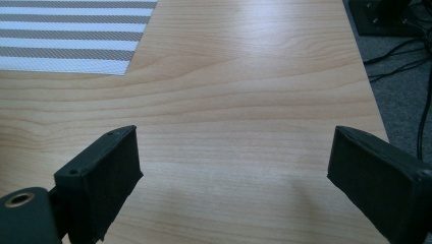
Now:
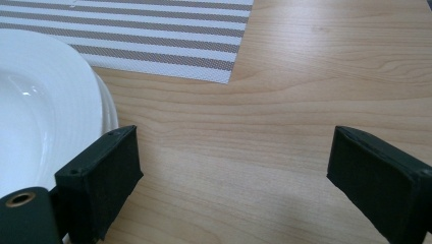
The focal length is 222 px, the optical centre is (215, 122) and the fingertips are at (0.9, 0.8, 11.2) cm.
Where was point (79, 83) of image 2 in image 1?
out of view
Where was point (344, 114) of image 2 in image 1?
[243, 95]
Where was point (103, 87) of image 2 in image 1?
out of view
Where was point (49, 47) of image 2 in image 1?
out of view
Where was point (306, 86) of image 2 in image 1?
[206, 70]
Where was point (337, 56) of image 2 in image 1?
[242, 35]
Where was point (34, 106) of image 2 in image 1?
out of view
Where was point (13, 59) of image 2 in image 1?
out of view
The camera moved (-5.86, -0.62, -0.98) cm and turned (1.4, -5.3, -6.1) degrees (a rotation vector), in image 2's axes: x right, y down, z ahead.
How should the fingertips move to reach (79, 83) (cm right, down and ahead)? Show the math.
In image 1: out of view, so can't triangulate
Estimated depth ~ 12.4 cm
Right of the camera = (x - centre x) * depth / focal length = (79 - 215) * 12.4 / 222 = -7.6 cm
Down from the camera = (y - centre y) * depth / focal length = (83 - 122) * 12.4 / 222 = -2.2 cm
From the fingertips = (right, down, depth) - fingertips = (-7.6, -2.2, 12.4) - (0.9, 0.8, 11.2) = (-8.5, -3.0, 1.2) cm
Is that point where the fingertips would close? no
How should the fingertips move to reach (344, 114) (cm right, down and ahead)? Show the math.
In image 1: (243, 95)
Lens distortion: small
Corrected for the turn = (243, 95) rotated by (-1.4, 5.3, 6.1) degrees = (267, 104)
Disparity in x = 267 - 344 = -77 px
Pixels from centre = 267 - 215 = 52 px
Depth = (focal length * move right - pixels from centre * move ahead) / disparity = (222 * (-5.86) - 52 * (-0.98)) / (-77) = (-1300.92 - (-50.96)) / (-77) = -1249.96 / (-77) = 16.2 cm
Right of the camera ~ 9.6 cm
Down from the camera ~ -0.6 cm
From the fingertips = (right, down, depth) - fingertips = (9.6, -0.6, 16.2) - (0.9, 0.8, 11.2) = (8.7, -1.4, 5.0) cm
Is that point where the fingertips would close? no
